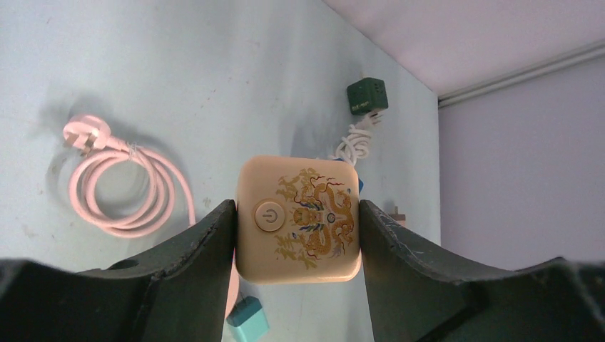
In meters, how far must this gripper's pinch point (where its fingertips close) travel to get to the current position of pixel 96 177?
0.26

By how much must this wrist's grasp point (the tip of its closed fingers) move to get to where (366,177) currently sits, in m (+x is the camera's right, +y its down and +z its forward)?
(0.123, -0.007, 0.454)

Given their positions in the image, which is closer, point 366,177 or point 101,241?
point 101,241

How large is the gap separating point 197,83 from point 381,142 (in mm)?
397

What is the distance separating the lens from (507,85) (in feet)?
2.54

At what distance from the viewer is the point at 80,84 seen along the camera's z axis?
1.044 feet

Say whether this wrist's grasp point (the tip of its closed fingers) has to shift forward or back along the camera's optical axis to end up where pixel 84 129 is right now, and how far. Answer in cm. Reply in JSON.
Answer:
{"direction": "forward", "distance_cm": 13.8}

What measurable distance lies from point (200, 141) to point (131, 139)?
0.262ft

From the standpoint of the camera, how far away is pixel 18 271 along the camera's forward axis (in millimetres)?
35

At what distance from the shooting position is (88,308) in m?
0.05

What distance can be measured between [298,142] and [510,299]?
1.527 ft

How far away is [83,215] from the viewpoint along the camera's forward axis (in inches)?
11.29

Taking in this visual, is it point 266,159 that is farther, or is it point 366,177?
point 366,177

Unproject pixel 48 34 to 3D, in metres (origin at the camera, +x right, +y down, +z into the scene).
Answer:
(-0.259, -0.139, 0.307)

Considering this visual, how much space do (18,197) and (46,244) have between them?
0.05m

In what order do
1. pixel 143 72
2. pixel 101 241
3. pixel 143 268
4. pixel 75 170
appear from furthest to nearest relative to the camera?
pixel 143 72 > pixel 101 241 > pixel 75 170 > pixel 143 268

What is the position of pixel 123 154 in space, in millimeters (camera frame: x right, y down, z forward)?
(-188, -17, 316)

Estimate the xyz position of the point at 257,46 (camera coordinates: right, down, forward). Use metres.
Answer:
(-0.074, -0.196, 0.477)

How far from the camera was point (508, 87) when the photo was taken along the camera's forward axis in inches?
30.68

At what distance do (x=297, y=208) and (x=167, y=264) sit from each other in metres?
0.07

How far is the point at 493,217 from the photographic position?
0.73 metres

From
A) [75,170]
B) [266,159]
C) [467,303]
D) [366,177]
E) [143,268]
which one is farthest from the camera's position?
[366,177]

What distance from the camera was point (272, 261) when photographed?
128 millimetres

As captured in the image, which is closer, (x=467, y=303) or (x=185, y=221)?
(x=467, y=303)

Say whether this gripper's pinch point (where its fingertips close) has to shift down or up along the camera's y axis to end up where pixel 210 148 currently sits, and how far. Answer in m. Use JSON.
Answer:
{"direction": "up", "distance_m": 0.048}

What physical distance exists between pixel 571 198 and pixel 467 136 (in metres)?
0.28

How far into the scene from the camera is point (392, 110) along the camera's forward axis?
0.70 m
